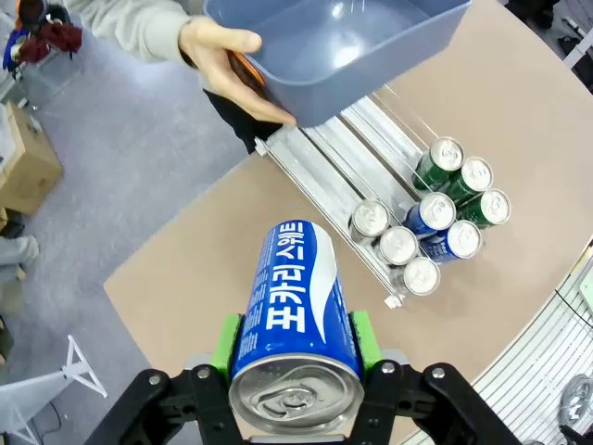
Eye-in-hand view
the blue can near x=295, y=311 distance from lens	5 inches
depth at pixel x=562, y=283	25 inches
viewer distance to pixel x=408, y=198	22 inches
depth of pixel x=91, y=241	62 inches
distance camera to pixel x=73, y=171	65 inches
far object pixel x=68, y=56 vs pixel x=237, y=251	pixel x=68, y=56
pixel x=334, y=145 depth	23 inches
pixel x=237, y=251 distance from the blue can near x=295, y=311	19 inches
